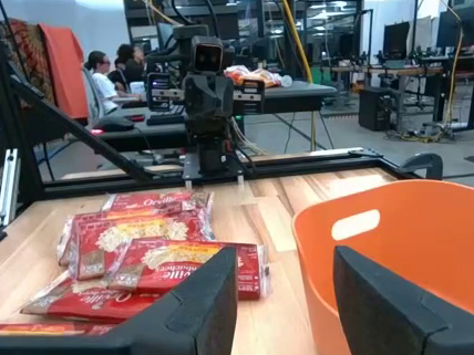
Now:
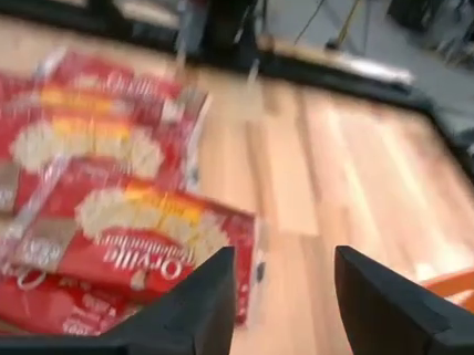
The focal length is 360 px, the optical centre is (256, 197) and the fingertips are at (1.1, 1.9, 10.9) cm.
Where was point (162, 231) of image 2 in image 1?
[196, 260]
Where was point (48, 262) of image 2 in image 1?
[131, 282]
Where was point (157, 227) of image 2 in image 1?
[192, 259]
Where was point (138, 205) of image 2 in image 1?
[178, 251]
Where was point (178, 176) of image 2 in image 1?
[200, 235]
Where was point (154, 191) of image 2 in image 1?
[186, 244]
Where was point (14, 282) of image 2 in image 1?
[114, 300]
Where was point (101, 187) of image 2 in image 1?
[153, 247]
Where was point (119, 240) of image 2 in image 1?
[170, 267]
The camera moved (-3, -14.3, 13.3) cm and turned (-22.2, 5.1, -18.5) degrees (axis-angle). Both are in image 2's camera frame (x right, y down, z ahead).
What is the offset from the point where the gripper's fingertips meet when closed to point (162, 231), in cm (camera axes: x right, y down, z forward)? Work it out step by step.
Same point in image 1: (196, 260)
Lens distortion: small
Corrected for the turn = (196, 260) rotated by (22.2, -5.1, 18.5) degrees = (167, 92)
Disparity in y = 92 - 231 = -139 px
Pixels from centre = 92 - 197 = -105 px
Depth = (focal length * move down - pixels from centre * move ahead) / disparity = (360 * (-14.3) - (-105) * 13.3) / (-139) = (-5148 - (-1396.5)) / (-139) = -3751.5 / (-139) = 27.0 cm
Right of the camera = (x - centre x) * depth / focal length = (162 - 256) * 27.0 / 360 = -7.0 cm
Down from the camera = (y - centre y) * depth / focal length = (231 - 197) * 27.0 / 360 = 2.5 cm
Offset = (right, down, depth) - fingertips = (-7.0, 2.5, 27.0) - (1.1, 1.9, 10.9) = (-8.1, 0.6, 16.1) cm
If I closed now, would that point be between the fingertips? no
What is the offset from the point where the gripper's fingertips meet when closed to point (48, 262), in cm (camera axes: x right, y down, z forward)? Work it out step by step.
Same point in image 1: (131, 282)
Lens distortion: small
Corrected for the turn = (131, 282) rotated by (22.2, -5.1, 18.5) degrees = (94, 92)
Disparity in y = 92 - 262 = -170 px
Pixels from centre = 92 - 197 = -105 px
Depth = (focal length * move down - pixels from centre * move ahead) / disparity = (360 * (-14.3) - (-105) * 13.3) / (-170) = (-5148 - (-1396.5)) / (-170) = -3751.5 / (-170) = 22.1 cm
Right of the camera = (x - centre x) * depth / focal length = (48 - 256) * 22.1 / 360 = -12.8 cm
Down from the camera = (y - centre y) * depth / focal length = (262 - 197) * 22.1 / 360 = 4.0 cm
Offset = (right, down, depth) - fingertips = (-12.8, 4.0, 22.1) - (1.1, 1.9, 10.9) = (-13.9, 2.1, 11.2) cm
If I closed now, would that point be between the fingertips? no
